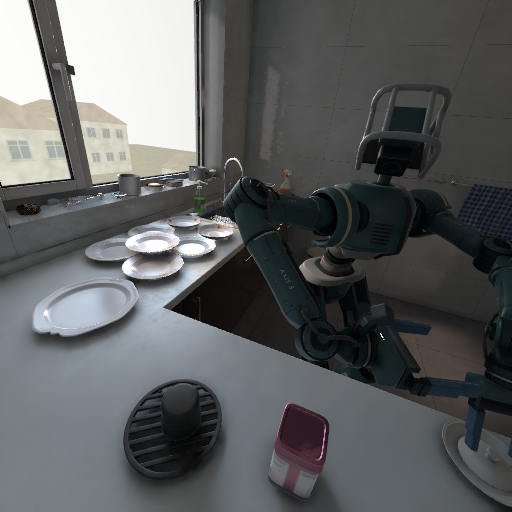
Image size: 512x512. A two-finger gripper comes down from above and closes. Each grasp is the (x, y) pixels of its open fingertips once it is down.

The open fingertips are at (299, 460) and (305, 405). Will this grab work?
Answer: No

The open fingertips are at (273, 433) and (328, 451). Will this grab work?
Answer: Yes

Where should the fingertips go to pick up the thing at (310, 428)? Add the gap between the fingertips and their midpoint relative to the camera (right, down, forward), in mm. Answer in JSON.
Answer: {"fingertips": [[274, 429], [328, 455]], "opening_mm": 90, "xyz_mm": [73, 305, 396]}

